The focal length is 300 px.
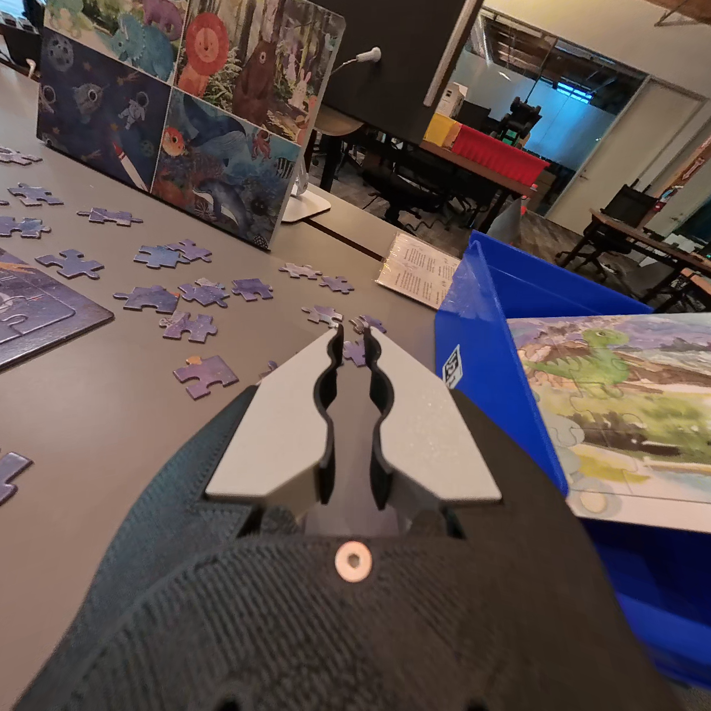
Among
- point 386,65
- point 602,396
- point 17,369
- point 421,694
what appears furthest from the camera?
point 386,65

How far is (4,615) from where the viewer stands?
0.107 m

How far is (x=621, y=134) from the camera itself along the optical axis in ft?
16.020

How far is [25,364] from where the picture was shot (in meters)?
0.170

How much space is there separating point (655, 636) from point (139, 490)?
0.237 meters

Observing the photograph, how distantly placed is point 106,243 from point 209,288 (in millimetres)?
99

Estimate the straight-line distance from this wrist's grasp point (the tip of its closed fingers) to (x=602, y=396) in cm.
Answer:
21.1

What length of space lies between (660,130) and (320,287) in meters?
7.375

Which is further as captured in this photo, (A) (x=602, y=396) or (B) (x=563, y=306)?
(B) (x=563, y=306)

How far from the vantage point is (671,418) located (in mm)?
207

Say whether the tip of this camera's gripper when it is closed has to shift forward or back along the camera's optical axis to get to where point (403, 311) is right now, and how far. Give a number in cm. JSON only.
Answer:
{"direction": "forward", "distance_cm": 19.9}

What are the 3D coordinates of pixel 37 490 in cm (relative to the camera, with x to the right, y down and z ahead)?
(-14.2, 6.0, 13.4)

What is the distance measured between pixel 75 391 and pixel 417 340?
271 mm

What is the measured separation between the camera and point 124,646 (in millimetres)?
41

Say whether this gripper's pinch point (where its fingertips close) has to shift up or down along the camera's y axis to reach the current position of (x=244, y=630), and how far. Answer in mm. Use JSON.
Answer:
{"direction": "down", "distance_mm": 54}

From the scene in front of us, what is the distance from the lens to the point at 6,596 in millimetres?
110

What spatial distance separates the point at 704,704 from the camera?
16.6cm

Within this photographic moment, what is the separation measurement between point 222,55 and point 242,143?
7.8 centimetres

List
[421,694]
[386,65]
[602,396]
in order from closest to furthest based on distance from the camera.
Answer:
[421,694]
[602,396]
[386,65]

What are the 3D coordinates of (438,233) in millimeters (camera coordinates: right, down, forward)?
(881, -1294, 3163)

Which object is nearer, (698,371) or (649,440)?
(649,440)

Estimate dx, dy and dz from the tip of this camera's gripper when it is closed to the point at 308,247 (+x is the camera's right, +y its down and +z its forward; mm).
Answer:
(-61, -127, 238)

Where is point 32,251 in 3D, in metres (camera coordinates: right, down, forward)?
(-0.250, -0.080, 0.231)

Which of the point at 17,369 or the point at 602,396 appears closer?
the point at 17,369

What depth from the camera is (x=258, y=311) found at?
268 mm

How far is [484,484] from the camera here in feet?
0.217

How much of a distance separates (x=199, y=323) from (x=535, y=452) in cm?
23.3
